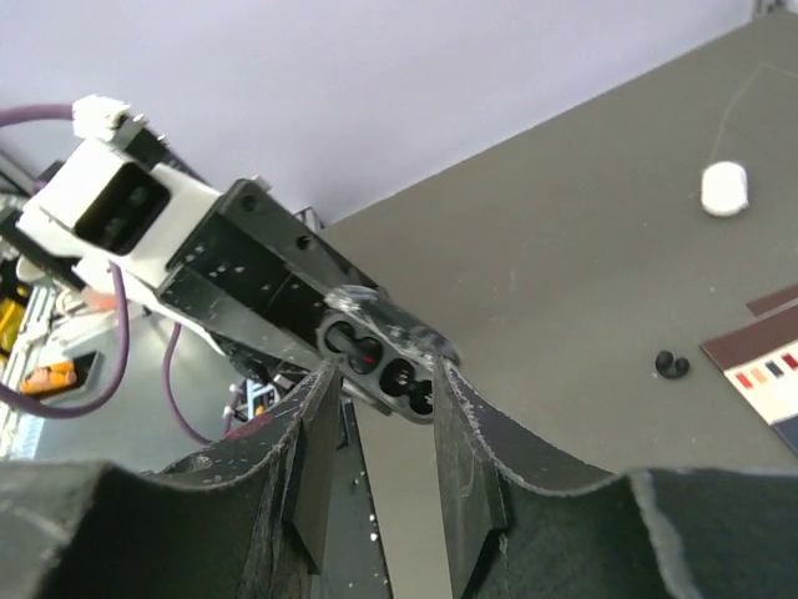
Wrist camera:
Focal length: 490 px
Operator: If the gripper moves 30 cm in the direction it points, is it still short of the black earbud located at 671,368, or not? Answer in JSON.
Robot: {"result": false}
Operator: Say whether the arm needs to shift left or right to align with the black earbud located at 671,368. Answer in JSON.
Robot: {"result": "right"}
